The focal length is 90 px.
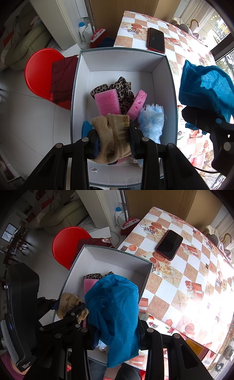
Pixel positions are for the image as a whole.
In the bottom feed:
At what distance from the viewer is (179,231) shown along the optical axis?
291 mm

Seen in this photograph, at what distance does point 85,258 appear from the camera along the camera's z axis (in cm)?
26.9

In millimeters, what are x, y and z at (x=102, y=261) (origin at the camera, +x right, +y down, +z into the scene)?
(-57, -106, 316)

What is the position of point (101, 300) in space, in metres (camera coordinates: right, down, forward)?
(-0.016, 0.011, 0.090)

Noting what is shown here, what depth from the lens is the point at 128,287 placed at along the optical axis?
3.63 inches

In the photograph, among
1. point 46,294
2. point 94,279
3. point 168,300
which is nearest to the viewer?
point 94,279

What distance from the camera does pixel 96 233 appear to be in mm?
781

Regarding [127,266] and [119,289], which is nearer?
[119,289]

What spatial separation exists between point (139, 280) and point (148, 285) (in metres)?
0.032

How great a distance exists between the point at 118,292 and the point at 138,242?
1.002 feet

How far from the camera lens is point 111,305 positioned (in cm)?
8.3

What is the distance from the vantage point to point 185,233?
0.283 meters

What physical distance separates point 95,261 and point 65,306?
221 millimetres

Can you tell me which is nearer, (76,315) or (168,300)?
(76,315)

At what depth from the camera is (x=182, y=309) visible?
253mm

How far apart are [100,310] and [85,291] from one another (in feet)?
0.603

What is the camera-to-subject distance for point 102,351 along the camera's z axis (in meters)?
0.228
